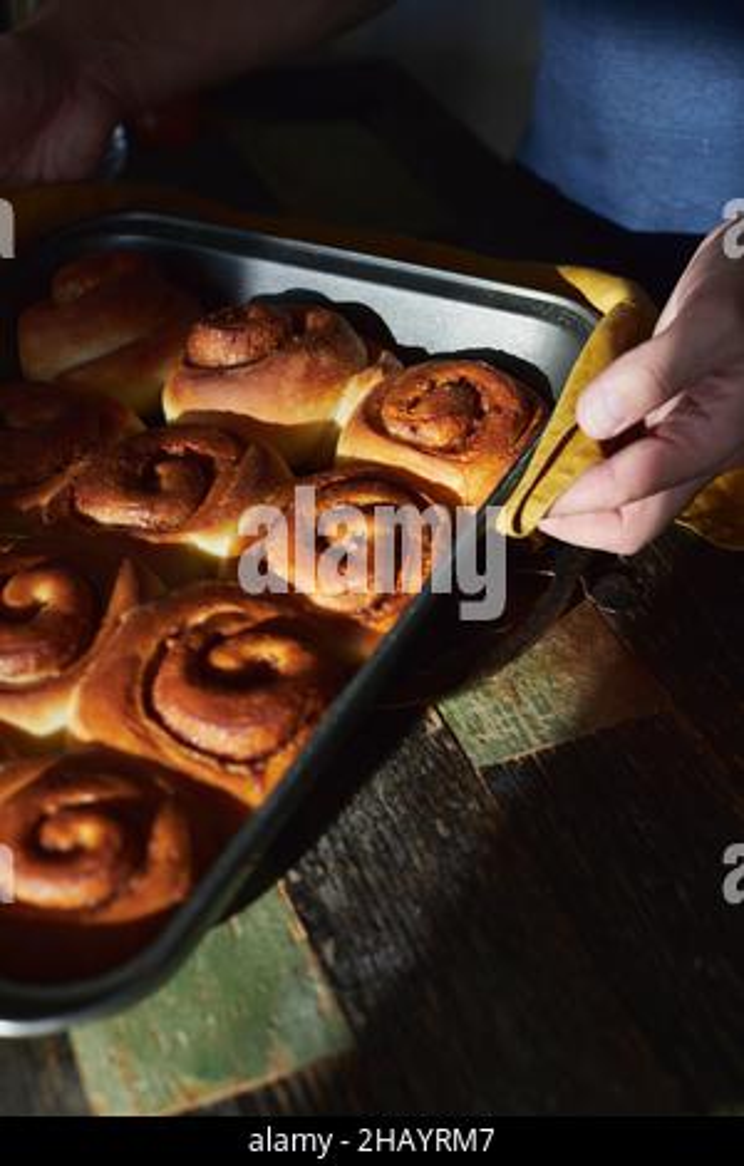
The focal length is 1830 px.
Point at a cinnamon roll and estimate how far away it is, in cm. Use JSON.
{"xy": [212, 685], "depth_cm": 54.4}
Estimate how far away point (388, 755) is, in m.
0.583
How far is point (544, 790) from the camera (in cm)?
57.4
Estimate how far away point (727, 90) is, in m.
0.778
